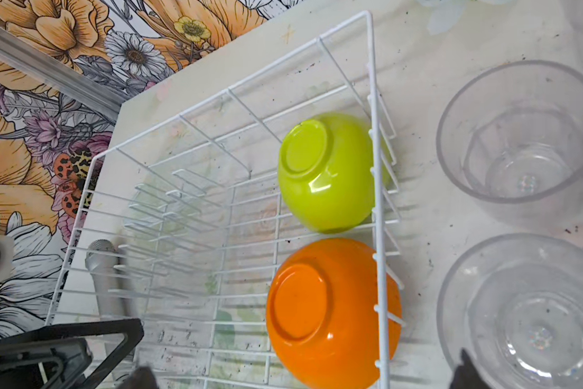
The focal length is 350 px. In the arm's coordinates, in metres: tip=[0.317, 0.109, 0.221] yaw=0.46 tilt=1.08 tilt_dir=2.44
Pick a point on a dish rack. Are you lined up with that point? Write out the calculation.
Dish rack: at (200, 227)
Spot straight below the gripper: (481, 380)
Error right in the image ≈ -0.328 m
Error up in the image ≈ 0.180 m
Image right, in the arm's axes = (cos(yaw), sin(yaw)) = (cos(0.46), sin(0.46)) = (0.896, 0.444)
Image up, in the arm's axes = (-sin(yaw), cos(yaw)) = (-0.444, 0.896)
Move = error right · image right + error up · image up = -0.328 · (0.896, 0.444) + 0.180 · (-0.444, 0.896) = (-0.374, 0.016) m
New position = tip + move = (0.317, 0.109) + (-0.374, 0.016) = (-0.057, 0.125) m
Distance to move = √((-0.374)² + 0.016²) = 0.374 m
Lined up (within 0.02 m)? 0.374 ≥ 0.02, so no
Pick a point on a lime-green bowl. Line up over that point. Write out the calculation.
Lime-green bowl: at (326, 152)
Spot straight below the gripper: (481, 380)
Error right in the image ≈ -0.065 m
Error up in the image ≈ 0.156 m
Image right, in the arm's axes = (cos(yaw), sin(yaw)) = (cos(0.46), sin(0.46)) = (0.896, 0.444)
Image up, in the arm's axes = (-sin(yaw), cos(yaw)) = (-0.444, 0.896)
Move = error right · image right + error up · image up = -0.065 · (0.896, 0.444) + 0.156 · (-0.444, 0.896) = (-0.128, 0.111) m
New position = tip + move = (0.317, 0.109) + (-0.128, 0.111) = (0.189, 0.220) m
Distance to move = √((-0.128)² + 0.111²) = 0.169 m
Lined up to begin with (within 0.02 m)? 0.169 ≥ 0.02, so no
